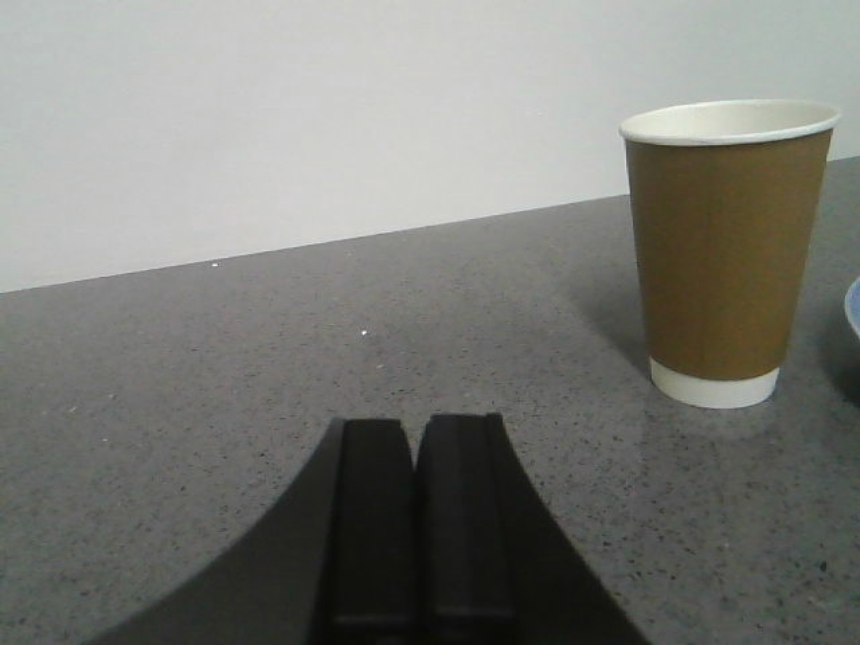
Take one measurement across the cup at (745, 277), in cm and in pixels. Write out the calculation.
Real size ≈ 14.7 cm
Edge pixels: (727, 101), (759, 402)
Size in the image = √((759 − 727)² + (402 − 101)²) = 303 px
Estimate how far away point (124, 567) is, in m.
0.266
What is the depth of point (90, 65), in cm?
57.0
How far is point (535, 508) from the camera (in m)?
0.087
